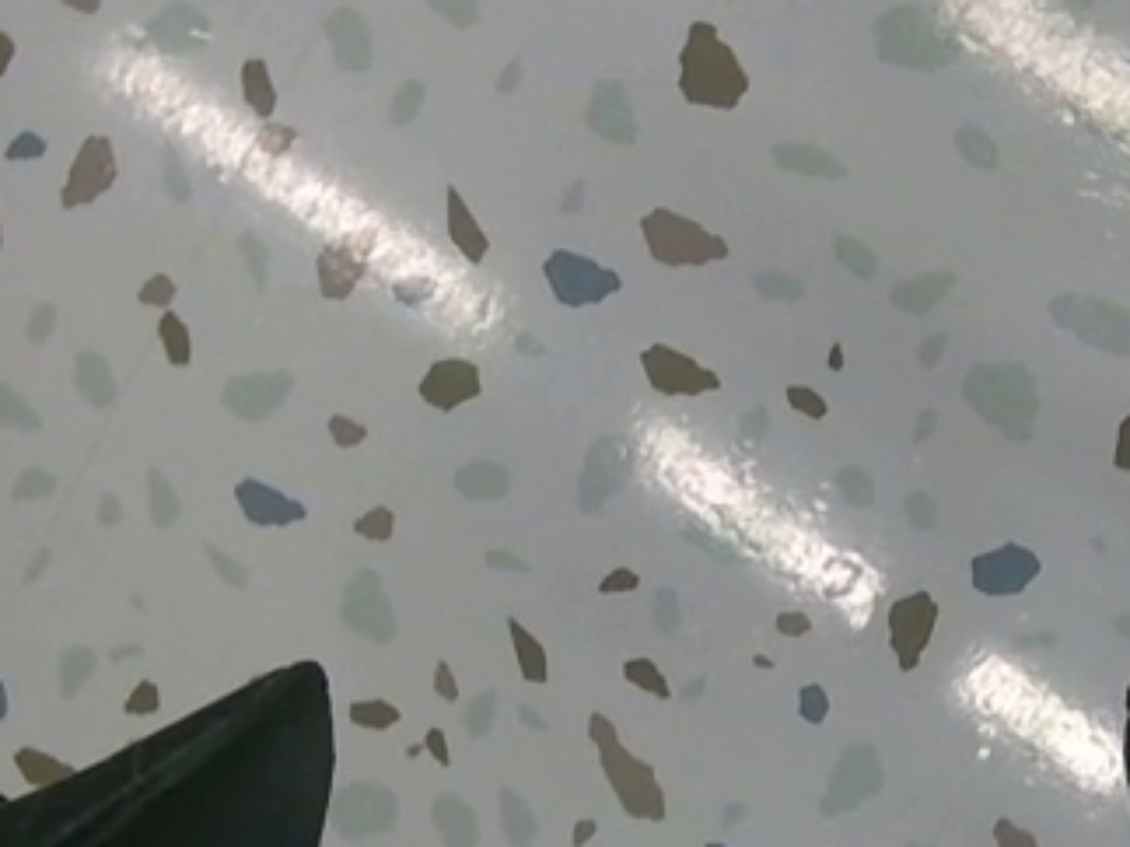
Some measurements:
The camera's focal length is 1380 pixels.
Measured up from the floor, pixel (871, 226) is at zero centimetres.
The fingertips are eighteen centimetres off the floor.
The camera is thirty-two centimetres above the floor.
